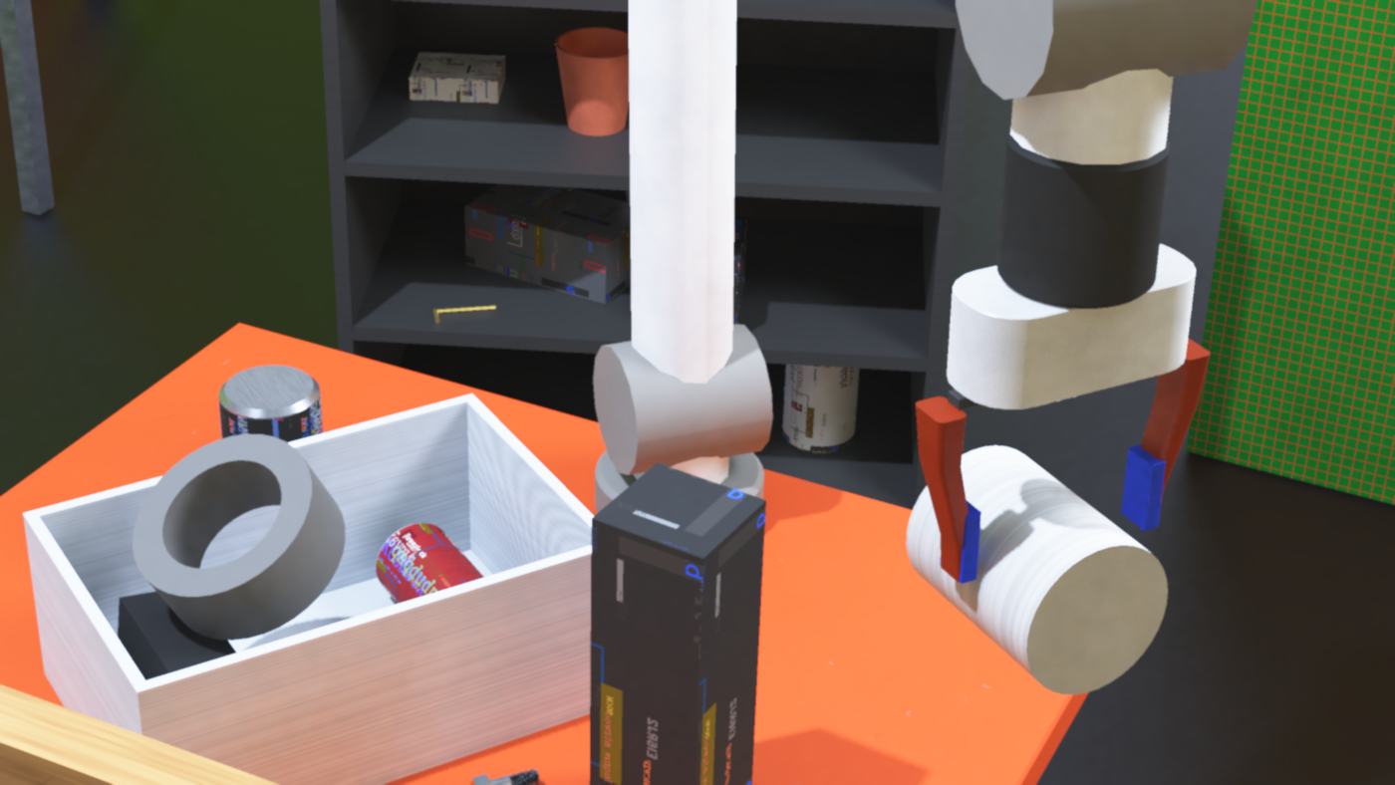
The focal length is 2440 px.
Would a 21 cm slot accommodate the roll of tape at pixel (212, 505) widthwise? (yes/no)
Yes
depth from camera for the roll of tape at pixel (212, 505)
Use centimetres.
~147 cm
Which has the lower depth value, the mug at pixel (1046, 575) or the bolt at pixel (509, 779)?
The mug
